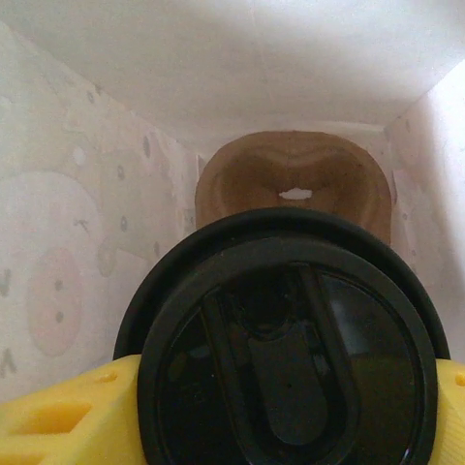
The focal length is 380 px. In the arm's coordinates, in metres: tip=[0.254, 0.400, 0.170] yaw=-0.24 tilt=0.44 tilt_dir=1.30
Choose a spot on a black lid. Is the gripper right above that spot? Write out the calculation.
Black lid: pixel (288, 354)
Where the gripper would land: (286, 380)
Error right in the picture ≈ 0.001 m
Error up in the picture ≈ 0.008 m
Picture right, in the arm's axes = (cos(yaw), sin(yaw)) = (cos(-0.24), sin(-0.24)) = (0.971, -0.238)
Picture up, in the arm's axes = (-sin(yaw), cos(yaw)) = (0.238, 0.971)
Move = error right × picture right + error up × picture up = 0.001 × (0.971, -0.238) + 0.008 × (0.238, 0.971) = (0.003, 0.008) m
New position = tip + move = (0.254, 0.400) + (0.003, 0.008) = (0.257, 0.408) m
Distance to move = √(0.003² + 0.008²) = 0.009 m
Lined up (within 0.02 m)? 0.009 < 0.02, so yes
